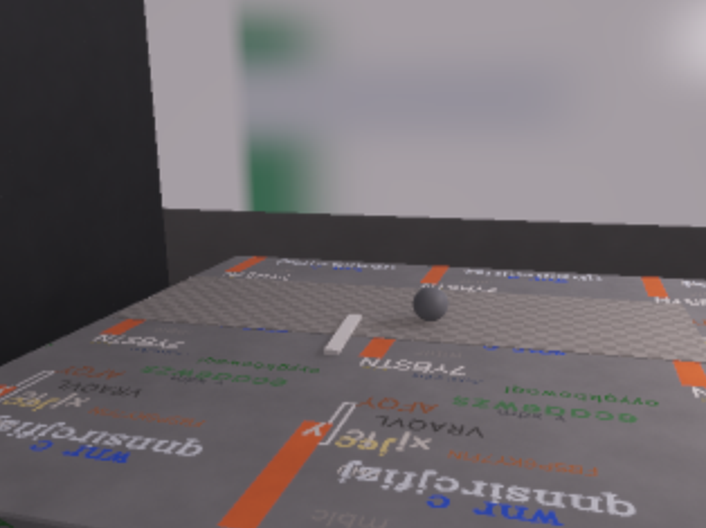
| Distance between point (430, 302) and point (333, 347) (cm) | 13.3 |
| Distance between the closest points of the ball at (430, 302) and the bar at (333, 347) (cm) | 6.1 |
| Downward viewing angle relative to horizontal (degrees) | 13 |
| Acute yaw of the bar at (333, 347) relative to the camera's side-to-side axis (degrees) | 79 |
